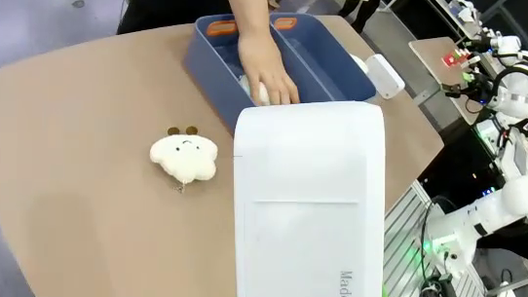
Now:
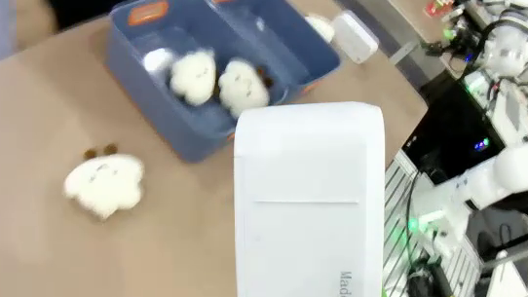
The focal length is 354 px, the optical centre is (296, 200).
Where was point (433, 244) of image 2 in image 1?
[445, 265]
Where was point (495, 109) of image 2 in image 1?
[503, 156]
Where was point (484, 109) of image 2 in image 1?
[493, 155]
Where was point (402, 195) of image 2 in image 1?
[418, 219]
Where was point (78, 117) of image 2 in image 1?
[160, 102]
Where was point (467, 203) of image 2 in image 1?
[476, 227]
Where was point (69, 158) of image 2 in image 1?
[153, 131]
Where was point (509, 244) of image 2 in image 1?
hidden
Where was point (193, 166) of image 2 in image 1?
hidden
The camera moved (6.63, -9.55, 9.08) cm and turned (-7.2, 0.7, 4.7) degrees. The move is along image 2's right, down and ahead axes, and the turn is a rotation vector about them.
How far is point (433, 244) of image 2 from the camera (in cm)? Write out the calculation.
Same point in image 1: (445, 265)
Lens distortion: too large to triangulate
Estimated depth: about 98.1 cm
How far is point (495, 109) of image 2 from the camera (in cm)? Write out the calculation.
Same point in image 1: (503, 156)
Lens distortion: too large to triangulate
Estimated depth: about 191.0 cm
